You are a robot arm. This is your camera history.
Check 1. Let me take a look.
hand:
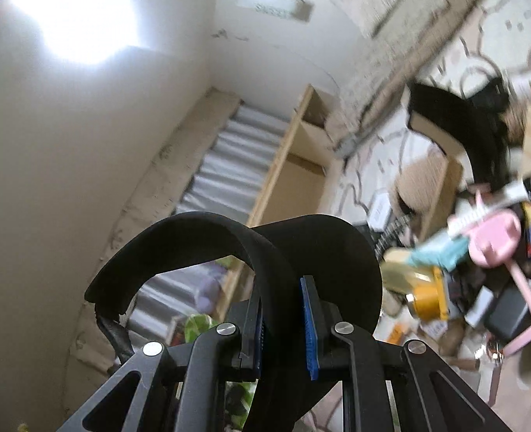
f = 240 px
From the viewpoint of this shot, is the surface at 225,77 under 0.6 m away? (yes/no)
No.

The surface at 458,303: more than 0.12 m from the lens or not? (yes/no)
Yes.

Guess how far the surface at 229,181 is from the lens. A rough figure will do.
1.3 m.

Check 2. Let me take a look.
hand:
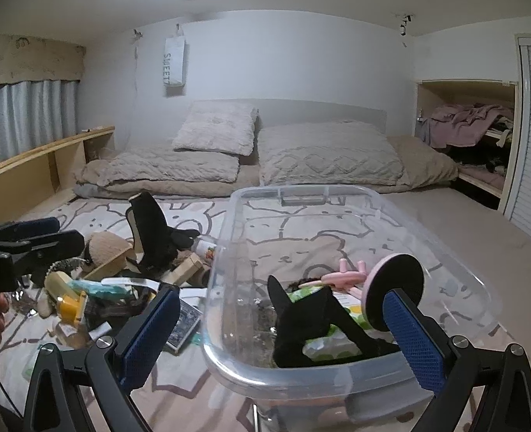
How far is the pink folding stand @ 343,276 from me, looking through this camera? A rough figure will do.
0.3 m.

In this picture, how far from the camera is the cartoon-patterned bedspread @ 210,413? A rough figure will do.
0.2 m.

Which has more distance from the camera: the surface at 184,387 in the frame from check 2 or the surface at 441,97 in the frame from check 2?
The surface at 441,97 in the frame from check 2.

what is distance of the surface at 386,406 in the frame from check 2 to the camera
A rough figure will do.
0.1 m.

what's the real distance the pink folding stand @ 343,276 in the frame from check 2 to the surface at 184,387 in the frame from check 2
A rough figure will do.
0.3 m.

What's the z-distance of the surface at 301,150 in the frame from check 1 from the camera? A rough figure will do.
1.3 m.

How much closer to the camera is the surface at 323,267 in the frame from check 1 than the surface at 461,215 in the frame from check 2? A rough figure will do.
0.6 m.

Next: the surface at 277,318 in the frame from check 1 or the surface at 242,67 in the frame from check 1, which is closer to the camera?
The surface at 277,318 in the frame from check 1.

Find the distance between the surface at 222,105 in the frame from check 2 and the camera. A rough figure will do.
1.2 m.

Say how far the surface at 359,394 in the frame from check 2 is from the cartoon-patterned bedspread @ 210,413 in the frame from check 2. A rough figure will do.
0.2 m.

